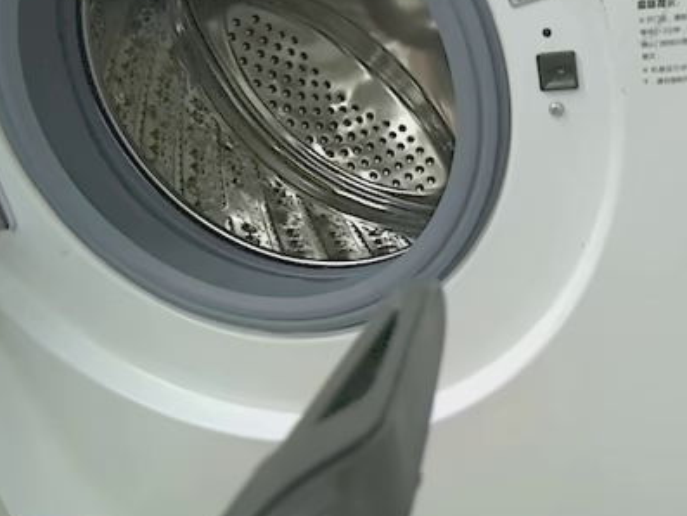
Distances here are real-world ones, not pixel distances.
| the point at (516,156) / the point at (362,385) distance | 426 mm |
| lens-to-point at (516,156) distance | 508 mm |
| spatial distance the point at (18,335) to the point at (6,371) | 39 mm |
